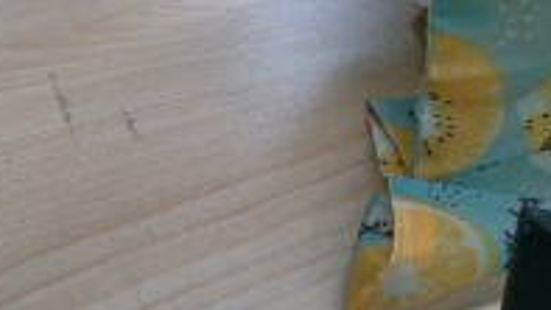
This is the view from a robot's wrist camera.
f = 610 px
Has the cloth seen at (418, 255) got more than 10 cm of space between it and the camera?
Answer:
yep
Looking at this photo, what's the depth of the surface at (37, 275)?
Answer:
17.1 cm
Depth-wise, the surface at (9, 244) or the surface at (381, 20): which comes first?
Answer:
the surface at (9, 244)
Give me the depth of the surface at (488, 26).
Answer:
18.9 cm
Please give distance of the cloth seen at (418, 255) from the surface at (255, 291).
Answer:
4.6 cm
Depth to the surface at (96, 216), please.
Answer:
18.8 cm
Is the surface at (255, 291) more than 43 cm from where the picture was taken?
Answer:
nope
